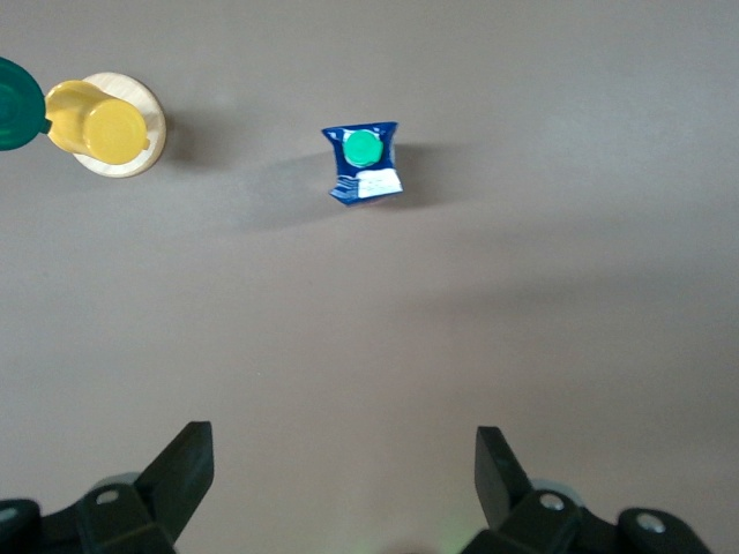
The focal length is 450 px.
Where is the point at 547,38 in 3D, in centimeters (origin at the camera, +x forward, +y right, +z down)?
(56.5, 22.2, -31.0)

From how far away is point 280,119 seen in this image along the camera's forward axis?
0.583m

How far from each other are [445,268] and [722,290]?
0.392 meters

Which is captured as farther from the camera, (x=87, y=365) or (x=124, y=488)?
(x=87, y=365)

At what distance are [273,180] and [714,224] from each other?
602 millimetres

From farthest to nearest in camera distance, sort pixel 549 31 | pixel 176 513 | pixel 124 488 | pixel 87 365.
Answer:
pixel 87 365 → pixel 549 31 → pixel 176 513 → pixel 124 488

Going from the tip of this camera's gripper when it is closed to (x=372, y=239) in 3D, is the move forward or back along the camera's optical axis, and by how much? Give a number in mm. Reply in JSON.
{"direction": "forward", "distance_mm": 447}

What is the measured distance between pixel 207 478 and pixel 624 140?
63.7 centimetres

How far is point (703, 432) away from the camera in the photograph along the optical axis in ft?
2.171

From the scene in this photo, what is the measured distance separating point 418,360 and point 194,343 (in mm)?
321

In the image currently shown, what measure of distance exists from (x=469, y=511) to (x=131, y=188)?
26.83 inches

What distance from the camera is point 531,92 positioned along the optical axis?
0.577 m

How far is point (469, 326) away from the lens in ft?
2.076

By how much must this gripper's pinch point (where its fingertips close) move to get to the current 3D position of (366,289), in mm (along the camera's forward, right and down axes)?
(459, 1, -52)

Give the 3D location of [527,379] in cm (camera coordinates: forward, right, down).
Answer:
(64.7, 22.3, 14.1)

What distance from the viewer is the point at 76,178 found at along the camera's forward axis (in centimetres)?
59.6

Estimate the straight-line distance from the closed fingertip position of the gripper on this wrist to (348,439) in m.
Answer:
0.529

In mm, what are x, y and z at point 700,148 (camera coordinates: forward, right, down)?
(588, 434, -177)

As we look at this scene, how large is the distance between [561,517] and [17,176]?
743mm

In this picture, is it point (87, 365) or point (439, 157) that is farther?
point (87, 365)

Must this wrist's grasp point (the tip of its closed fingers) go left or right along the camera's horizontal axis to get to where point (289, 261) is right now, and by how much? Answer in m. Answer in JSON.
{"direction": "left", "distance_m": 0.105}

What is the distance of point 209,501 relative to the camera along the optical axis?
68.3cm

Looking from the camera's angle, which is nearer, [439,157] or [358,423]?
[439,157]

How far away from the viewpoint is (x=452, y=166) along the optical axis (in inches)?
23.38

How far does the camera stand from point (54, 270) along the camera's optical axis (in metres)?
0.618

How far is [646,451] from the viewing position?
0.668 meters

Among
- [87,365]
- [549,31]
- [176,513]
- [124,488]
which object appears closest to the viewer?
[124,488]
